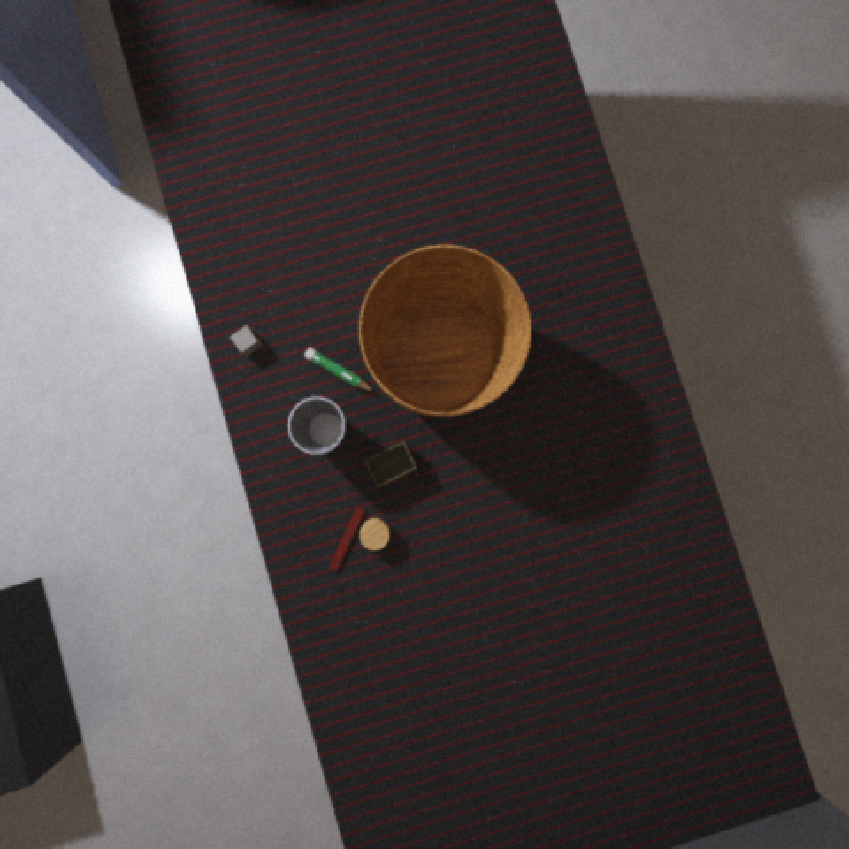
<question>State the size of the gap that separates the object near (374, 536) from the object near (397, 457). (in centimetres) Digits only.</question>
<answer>5</answer>
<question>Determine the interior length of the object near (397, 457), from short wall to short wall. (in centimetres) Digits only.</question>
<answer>7</answer>
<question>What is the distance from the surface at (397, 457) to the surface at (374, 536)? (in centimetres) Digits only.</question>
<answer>14</answer>
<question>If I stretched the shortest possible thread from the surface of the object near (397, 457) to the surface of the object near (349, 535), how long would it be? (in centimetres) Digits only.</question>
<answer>5</answer>
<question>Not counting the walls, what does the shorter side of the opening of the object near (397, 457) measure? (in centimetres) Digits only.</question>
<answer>4</answer>
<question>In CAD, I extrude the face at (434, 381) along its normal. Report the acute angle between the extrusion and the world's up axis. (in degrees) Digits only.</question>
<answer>0</answer>
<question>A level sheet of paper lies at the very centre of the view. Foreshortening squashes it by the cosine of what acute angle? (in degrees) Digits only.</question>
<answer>4</answer>
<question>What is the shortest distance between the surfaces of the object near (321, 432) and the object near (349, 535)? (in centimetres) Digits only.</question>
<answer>11</answer>
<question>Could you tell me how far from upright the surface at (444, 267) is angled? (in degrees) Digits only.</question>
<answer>6</answer>
